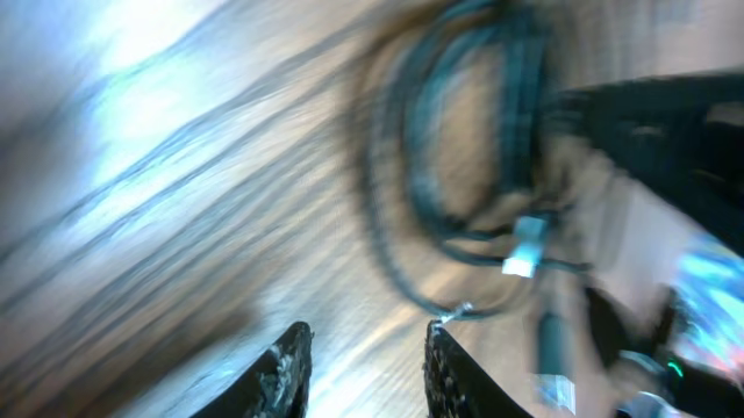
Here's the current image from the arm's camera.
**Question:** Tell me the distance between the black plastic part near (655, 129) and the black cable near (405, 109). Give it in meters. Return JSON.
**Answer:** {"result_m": 0.086}

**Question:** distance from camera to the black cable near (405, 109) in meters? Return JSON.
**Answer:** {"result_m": 0.130}

